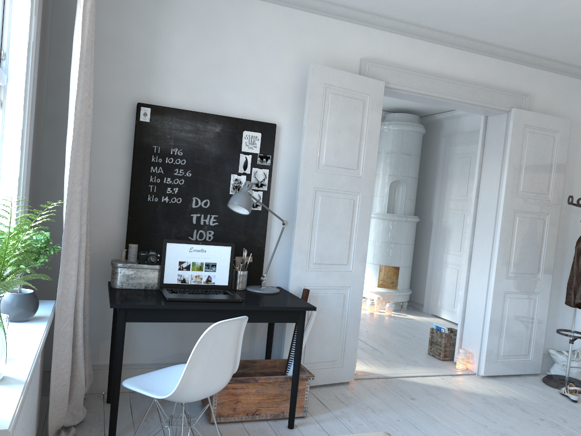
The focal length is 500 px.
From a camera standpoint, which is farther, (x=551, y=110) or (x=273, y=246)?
(x=551, y=110)

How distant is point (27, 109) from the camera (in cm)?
230

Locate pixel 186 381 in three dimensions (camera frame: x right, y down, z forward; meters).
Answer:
(-0.45, 0.67, 2.20)

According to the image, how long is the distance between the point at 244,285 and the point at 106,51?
1.73 meters

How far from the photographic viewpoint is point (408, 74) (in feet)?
12.9

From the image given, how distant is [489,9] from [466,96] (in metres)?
0.80

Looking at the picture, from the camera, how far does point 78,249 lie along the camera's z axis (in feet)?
8.20

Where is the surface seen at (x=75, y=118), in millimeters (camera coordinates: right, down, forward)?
(-993, -499, 2320)

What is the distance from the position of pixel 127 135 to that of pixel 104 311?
116cm

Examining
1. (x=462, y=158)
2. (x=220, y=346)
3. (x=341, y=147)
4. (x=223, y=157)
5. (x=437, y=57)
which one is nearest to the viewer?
(x=220, y=346)

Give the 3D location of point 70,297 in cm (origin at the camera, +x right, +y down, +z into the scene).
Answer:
(-109, 35, 248)

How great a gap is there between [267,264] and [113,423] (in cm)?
149

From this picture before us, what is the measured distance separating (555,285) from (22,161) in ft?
14.8

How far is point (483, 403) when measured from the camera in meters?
3.79

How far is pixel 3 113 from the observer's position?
223 centimetres

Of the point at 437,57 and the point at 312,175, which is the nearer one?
the point at 312,175

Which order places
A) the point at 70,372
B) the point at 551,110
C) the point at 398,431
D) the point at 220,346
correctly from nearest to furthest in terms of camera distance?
1. the point at 220,346
2. the point at 70,372
3. the point at 398,431
4. the point at 551,110

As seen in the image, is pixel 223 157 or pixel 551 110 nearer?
pixel 223 157

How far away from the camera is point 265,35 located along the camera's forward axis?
11.6 ft

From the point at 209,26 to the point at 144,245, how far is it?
1536mm

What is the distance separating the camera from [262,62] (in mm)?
3556

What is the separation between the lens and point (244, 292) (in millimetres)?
3262

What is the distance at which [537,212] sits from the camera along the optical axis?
4.47 meters
